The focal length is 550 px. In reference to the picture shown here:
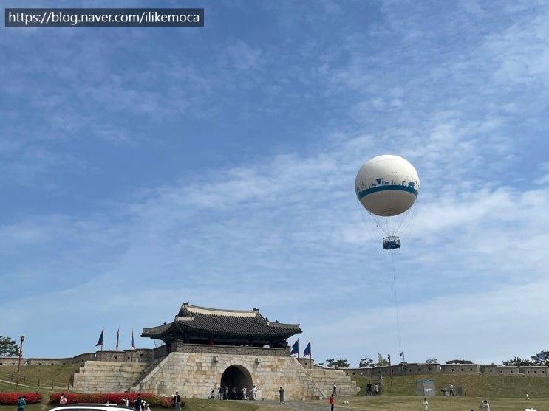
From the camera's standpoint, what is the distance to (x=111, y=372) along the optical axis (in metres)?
46.4

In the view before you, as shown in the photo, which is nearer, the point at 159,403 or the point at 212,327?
the point at 159,403

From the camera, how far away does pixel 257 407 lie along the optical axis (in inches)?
1523

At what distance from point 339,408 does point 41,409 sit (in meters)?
19.5

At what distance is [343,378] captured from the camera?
53594mm

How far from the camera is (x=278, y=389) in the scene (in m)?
50.7

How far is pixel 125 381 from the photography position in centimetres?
4703

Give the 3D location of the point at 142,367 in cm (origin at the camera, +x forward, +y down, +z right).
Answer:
(4956, 1451, -1186)

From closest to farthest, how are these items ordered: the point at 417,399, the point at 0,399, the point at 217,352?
the point at 0,399
the point at 417,399
the point at 217,352

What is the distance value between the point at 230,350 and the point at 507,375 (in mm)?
31437

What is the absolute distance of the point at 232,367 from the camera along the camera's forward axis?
174 feet

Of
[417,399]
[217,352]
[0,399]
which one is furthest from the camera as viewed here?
[217,352]

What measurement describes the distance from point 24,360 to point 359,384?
1394 inches

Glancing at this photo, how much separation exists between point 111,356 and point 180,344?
8795 mm

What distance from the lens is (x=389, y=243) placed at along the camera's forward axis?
1714 inches

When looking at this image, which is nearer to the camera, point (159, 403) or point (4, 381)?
point (159, 403)

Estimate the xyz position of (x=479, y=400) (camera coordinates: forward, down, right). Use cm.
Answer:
(4294, 1516, 1596)

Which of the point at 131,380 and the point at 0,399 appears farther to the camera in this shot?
the point at 131,380

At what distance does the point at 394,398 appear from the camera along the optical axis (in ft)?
145

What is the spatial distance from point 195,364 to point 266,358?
273 inches

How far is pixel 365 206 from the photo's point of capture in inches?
1726

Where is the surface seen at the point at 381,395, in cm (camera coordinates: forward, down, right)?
(5109, 1756, 991)

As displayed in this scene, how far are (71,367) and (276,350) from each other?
2151 centimetres
